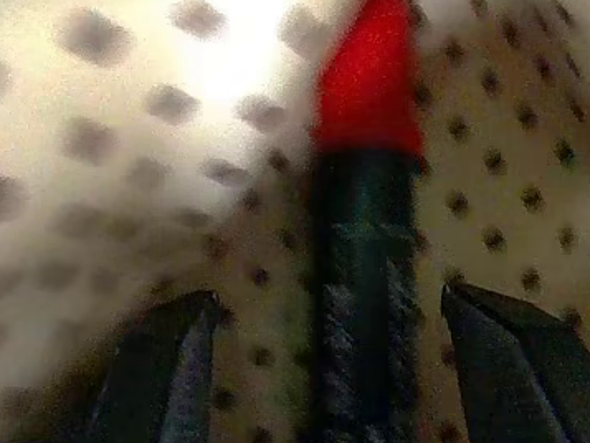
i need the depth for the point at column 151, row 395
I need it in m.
0.069 m.
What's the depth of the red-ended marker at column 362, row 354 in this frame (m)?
0.100 m.
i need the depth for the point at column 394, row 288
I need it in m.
0.102 m.
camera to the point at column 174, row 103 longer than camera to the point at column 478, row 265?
Nope.
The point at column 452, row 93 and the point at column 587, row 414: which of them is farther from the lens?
The point at column 452, row 93.
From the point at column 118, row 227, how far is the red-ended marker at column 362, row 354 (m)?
0.043 m.
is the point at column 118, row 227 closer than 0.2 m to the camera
Yep.
